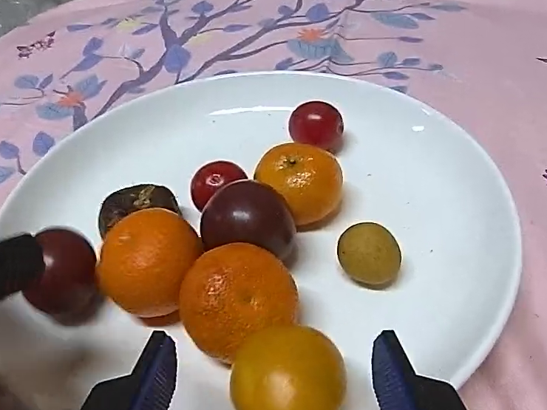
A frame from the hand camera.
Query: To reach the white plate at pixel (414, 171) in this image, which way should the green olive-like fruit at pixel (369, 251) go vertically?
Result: up
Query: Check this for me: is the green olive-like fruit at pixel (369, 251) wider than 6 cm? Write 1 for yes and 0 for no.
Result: 0
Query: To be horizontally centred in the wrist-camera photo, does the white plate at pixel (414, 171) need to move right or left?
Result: left
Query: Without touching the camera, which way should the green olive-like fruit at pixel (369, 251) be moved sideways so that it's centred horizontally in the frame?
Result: left
